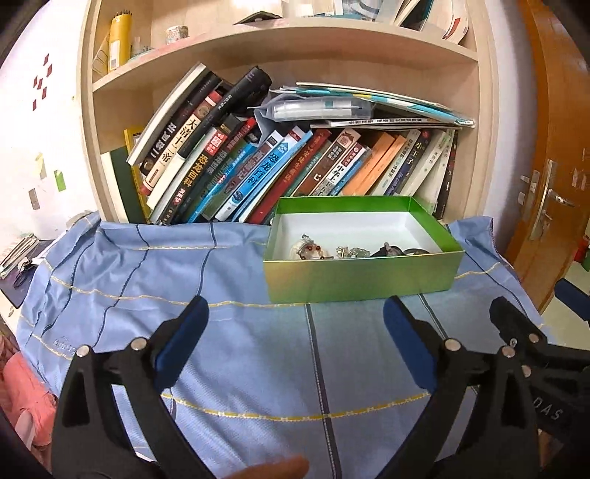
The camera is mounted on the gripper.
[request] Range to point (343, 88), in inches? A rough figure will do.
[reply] I'd say 11 inches.
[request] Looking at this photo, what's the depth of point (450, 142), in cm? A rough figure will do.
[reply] Estimated at 37 centimeters.
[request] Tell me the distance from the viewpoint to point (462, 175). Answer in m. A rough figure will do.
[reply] It's roughly 0.38 meters from the lens.
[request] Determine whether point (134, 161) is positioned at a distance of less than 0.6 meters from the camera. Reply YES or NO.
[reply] YES
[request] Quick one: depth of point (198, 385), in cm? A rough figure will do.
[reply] Point (198, 385) sits about 18 centimeters away.
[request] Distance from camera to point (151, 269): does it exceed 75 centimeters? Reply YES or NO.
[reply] NO
